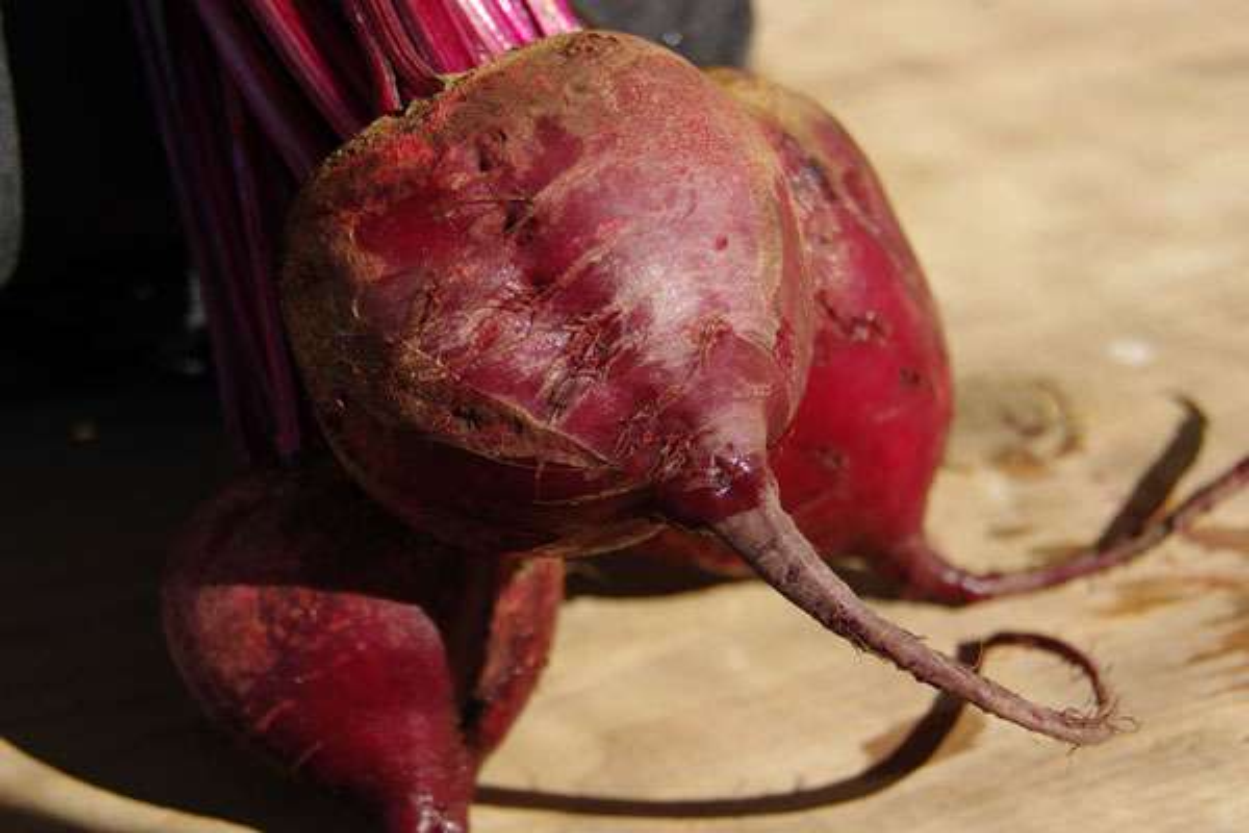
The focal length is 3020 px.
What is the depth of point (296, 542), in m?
0.46
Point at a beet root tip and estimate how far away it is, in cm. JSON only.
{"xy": [889, 638], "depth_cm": 41.6}
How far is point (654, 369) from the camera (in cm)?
42.3
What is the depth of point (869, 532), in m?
0.50
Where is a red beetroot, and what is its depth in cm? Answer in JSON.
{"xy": [577, 321], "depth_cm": 42.2}
